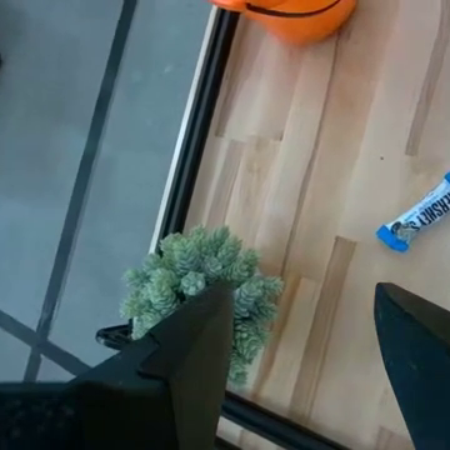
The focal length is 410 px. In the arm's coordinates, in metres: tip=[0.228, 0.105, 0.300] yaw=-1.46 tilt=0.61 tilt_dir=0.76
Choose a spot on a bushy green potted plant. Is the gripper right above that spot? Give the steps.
Bushy green potted plant: pixel (203, 258)
Going straight down, the gripper lands at: (406, 284)
Offset right in the picture ~ -0.165 m
Offset up in the picture ~ 0.024 m
Picture right, in the arm's axes = (cos(yaw), sin(yaw)) = (cos(-1.46), sin(-1.46)) = (0.111, -0.994)
Picture up, in the arm's axes = (-sin(yaw), cos(yaw)) = (0.994, 0.111)
Move = offset right * picture right + offset up * picture up = -0.165 * (0.111, -0.994) + 0.024 * (0.994, 0.111) = (0.006, 0.167) m
Goal = tip + move = (0.228, 0.105) + (0.006, 0.167) = (0.234, 0.272) m
Distance to move = sqrt(0.006**2 + 0.167**2) = 0.167 m
Lined up (within 0.02 m)? 0.167 >= 0.02, so no
